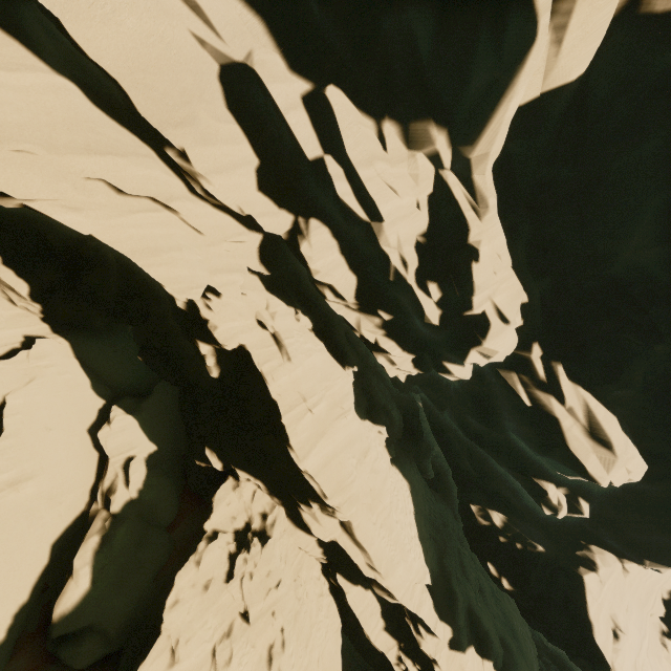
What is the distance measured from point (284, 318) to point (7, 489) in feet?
38.4

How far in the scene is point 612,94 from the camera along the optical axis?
1065 centimetres

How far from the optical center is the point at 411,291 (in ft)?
39.9

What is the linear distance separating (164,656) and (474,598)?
686 inches

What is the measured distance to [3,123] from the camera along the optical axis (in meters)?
6.39

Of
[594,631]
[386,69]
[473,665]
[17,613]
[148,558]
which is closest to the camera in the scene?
[386,69]

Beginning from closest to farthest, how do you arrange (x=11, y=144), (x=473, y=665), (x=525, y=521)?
(x=11, y=144), (x=473, y=665), (x=525, y=521)

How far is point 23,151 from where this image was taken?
22.0 feet

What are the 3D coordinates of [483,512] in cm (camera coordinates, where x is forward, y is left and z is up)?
(1989, -880, -1047)

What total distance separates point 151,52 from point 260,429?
479 inches

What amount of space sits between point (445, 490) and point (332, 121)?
2790cm

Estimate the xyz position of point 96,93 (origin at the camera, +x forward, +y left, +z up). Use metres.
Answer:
(7.99, 5.68, 5.75)

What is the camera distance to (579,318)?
1494cm

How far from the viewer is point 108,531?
12945 mm

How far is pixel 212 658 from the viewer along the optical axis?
34.7 feet

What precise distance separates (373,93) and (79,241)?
14176 millimetres

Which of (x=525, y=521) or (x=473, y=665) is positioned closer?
(x=473, y=665)

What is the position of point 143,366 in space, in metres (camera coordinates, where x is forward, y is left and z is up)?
(19.38, 11.11, -1.79)

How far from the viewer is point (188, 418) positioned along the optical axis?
1631cm

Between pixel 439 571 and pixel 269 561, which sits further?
pixel 439 571

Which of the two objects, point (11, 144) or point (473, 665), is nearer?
point (11, 144)

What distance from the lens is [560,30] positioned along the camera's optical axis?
26.6 ft

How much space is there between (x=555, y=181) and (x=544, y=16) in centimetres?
843
